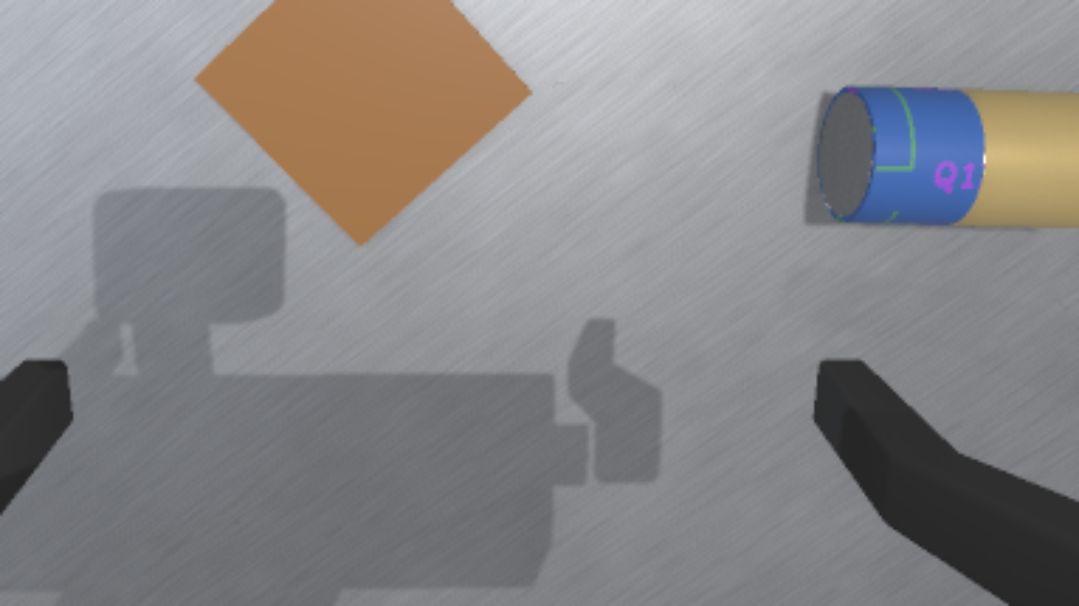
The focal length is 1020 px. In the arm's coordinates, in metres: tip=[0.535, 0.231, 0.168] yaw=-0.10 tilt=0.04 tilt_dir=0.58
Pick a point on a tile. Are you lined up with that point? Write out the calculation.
Tile: at (364, 80)
Spot straight below the gripper: (434, 195)
Offset right in the image ≈ -0.017 m
Offset up in the image ≈ 0.029 m
Image right, in the arm's axes = (cos(yaw), sin(yaw)) = (cos(-0.10), sin(-0.10)) = (0.995, -0.100)
Image up, in the arm's axes = (-sin(yaw), cos(yaw)) = (0.100, 0.995)
Move = offset right * image right + offset up * image up = -0.017 * (0.995, -0.100) + 0.029 * (0.100, 0.995) = (-0.014, 0.031) m
Target = tip + move = (0.535, 0.231) + (-0.014, 0.031) = (0.521, 0.262) m
Distance to move = sqrt((-0.014)^2 + 0.031^2) = 0.034 m
Lined up (within 0.02 m)? 0.034 >= 0.02, so no
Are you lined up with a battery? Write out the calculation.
Battery: at (976, 156)
Spot straight below the gripper: (434, 195)
Offset right in the image ≈ 0.122 m
Offset up in the image ≈ 0.016 m
Image right, in the arm's axes = (cos(yaw), sin(yaw)) = (cos(-0.10), sin(-0.10)) = (0.995, -0.100)
Image up, in the arm's axes = (-sin(yaw), cos(yaw)) = (0.100, 0.995)
Move = offset right * image right + offset up * image up = 0.122 * (0.995, -0.100) + 0.016 * (0.100, 0.995) = (0.123, 0.004) m
Target = tip + move = (0.535, 0.231) + (0.123, 0.004) = (0.658, 0.235) m
Distance to move = sqrt(0.123^2 + 0.004^2) = 0.123 m
Lined up (within 0.02 m)? 0.123 >= 0.02, so no
